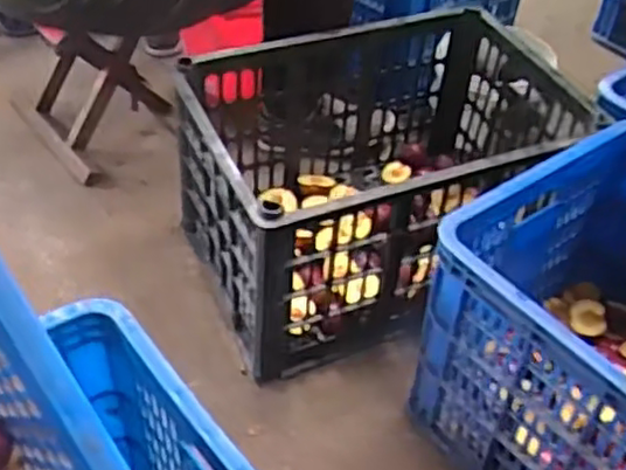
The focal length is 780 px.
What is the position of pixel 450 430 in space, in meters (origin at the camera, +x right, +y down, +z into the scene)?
(0.166, 0.237, 0.938)

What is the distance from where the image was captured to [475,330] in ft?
2.65

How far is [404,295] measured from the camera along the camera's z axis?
1.03 m

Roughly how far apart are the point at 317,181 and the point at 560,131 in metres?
0.37

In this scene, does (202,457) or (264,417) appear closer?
(202,457)

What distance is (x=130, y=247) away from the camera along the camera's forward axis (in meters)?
1.16

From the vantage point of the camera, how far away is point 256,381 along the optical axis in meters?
1.01

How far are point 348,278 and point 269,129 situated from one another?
306 millimetres

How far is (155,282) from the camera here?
112.2cm

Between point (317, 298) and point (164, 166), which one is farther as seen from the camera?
point (164, 166)

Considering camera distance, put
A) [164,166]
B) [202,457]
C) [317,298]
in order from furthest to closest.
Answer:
1. [164,166]
2. [317,298]
3. [202,457]

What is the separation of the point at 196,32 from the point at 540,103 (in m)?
0.59

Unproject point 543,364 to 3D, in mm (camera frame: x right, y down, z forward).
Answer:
(222, 124, 745)

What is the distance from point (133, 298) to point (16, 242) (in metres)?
0.20

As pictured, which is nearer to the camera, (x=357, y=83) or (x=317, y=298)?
(x=317, y=298)

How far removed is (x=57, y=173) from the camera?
1260mm

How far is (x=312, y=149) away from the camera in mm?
1215

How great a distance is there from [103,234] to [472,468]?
0.63 metres

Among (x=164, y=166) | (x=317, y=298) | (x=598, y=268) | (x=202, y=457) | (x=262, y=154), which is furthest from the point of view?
(x=164, y=166)

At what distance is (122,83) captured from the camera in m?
1.27

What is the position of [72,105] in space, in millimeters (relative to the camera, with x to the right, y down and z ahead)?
(-419, -225, 1357)

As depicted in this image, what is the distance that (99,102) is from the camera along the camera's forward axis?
1.27 metres

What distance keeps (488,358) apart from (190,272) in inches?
19.50
